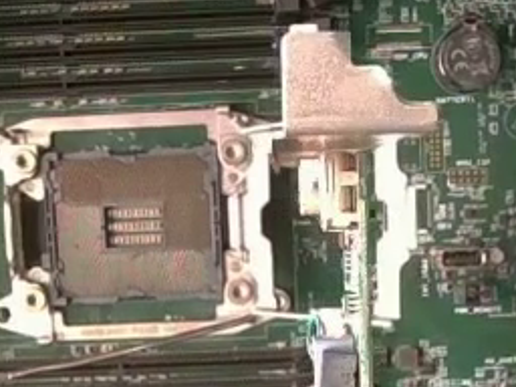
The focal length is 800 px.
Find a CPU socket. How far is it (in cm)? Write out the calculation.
Location: (132, 242)
Edge pixels: (6, 231), (258, 219)
Size in the image = sqrt((258 - 6)^2 + (231 - 219)^2) = 252 px
Actual size: about 8.4 cm
Depth = focal length * actual size / size in the image = 800 * 8.4 / 252 = 26.7 cm
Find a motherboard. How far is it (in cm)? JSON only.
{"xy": [37, 252], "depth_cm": 26.9}
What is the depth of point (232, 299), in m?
0.264
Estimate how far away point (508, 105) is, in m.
0.266
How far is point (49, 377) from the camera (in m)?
0.273
